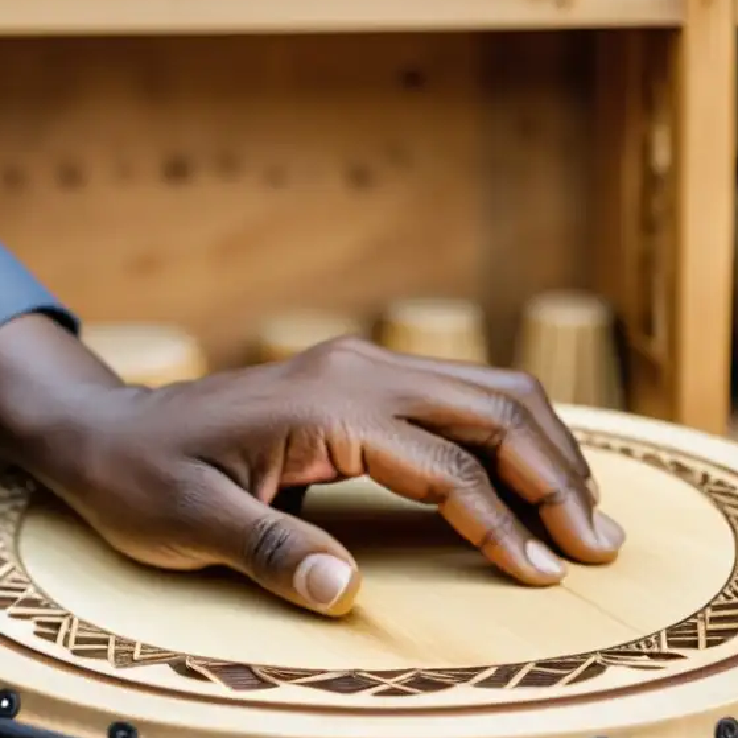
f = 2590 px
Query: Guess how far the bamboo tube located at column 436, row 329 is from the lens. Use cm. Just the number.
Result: 148.7
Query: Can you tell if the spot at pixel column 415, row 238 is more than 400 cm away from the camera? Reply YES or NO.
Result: NO
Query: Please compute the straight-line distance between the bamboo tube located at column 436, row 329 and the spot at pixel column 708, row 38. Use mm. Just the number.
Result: 235
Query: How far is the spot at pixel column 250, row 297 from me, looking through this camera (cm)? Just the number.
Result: 161.0
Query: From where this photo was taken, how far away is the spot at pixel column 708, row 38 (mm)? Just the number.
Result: 1368
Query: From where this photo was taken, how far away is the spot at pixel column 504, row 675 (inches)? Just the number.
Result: 37.4
